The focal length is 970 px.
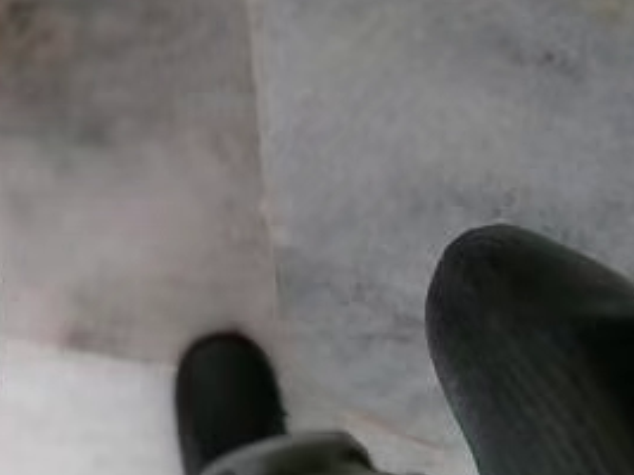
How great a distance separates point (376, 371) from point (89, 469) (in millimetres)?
202

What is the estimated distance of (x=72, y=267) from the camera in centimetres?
63.7

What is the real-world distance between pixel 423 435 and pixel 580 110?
0.783 feet

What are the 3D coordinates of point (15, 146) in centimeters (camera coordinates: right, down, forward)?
(-20.4, -6.1, 63.3)

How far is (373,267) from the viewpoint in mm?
658

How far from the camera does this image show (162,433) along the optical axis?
0.642 m

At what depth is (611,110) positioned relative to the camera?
2.225ft

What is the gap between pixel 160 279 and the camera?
0.643 metres

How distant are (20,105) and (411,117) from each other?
26.4 cm

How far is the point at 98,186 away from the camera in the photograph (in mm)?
639

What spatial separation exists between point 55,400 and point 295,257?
0.614 ft

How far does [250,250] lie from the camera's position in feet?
2.130

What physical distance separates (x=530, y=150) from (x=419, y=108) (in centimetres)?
7.8

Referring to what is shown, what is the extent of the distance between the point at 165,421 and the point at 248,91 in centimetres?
22.8

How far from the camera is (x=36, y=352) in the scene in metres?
0.634

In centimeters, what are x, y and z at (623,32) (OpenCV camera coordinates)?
(19.9, -13.6, 68.0)

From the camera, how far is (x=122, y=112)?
2.104 feet

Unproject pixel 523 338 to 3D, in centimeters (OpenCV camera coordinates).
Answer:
(1.7, 0.9, 8.7)
